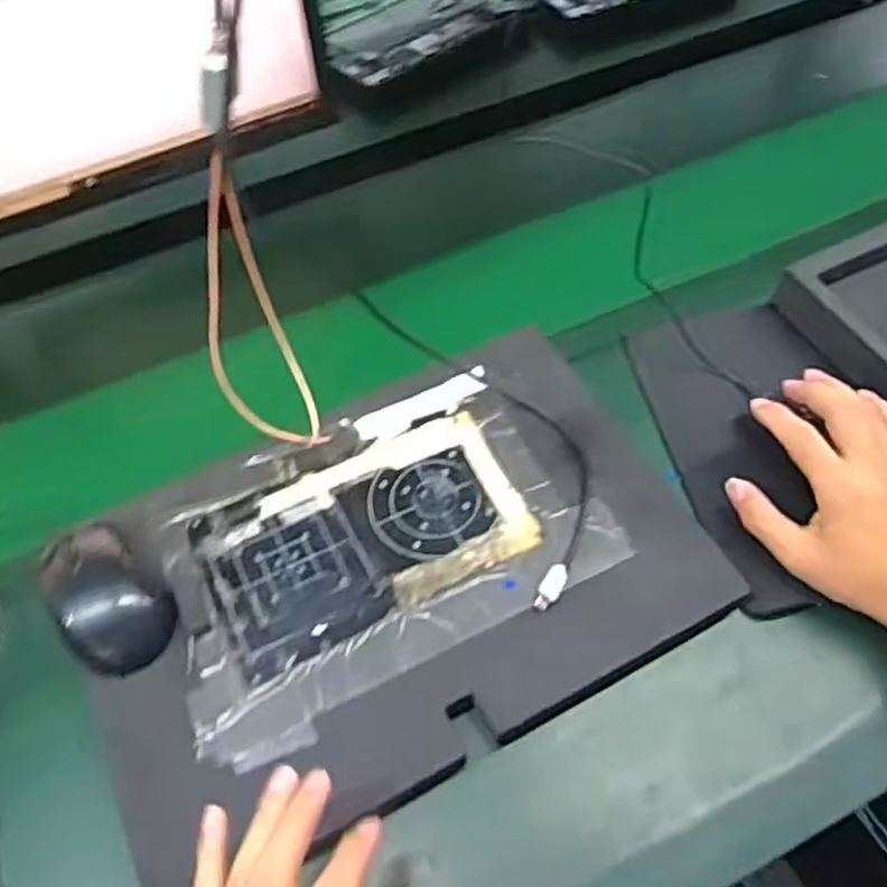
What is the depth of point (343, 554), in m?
0.517
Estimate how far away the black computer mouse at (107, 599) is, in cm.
49.7
